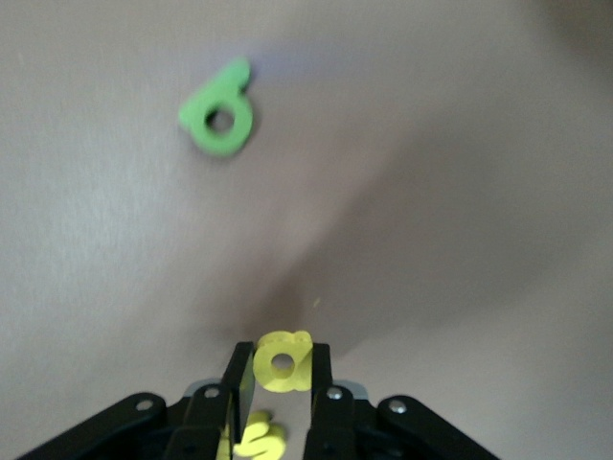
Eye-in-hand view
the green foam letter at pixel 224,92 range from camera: 0.138 metres.
